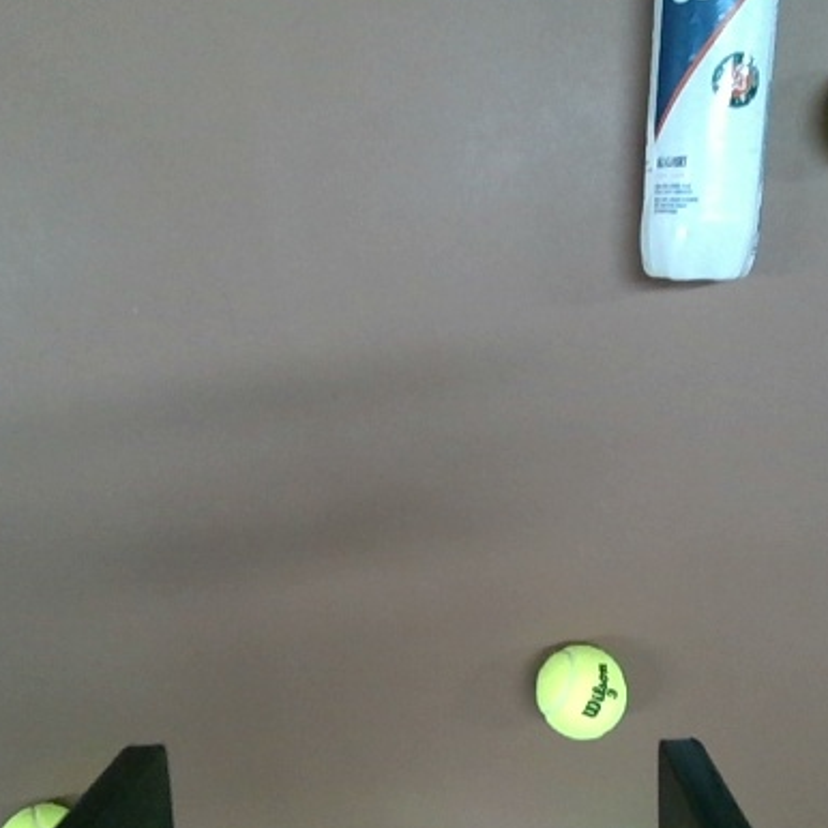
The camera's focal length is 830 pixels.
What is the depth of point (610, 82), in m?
0.55
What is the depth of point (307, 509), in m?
0.63
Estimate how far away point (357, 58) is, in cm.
54.8
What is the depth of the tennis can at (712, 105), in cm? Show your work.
True span ≈ 6.9 cm
Edges: (649, 102), (767, 109)
Span in the image = sqrt((767 - 649)^2 + (109 - 102)^2) = 118 px
Depth = focal length * true span / span in the image = 830 * 6.9 / 118 = 48.5 cm
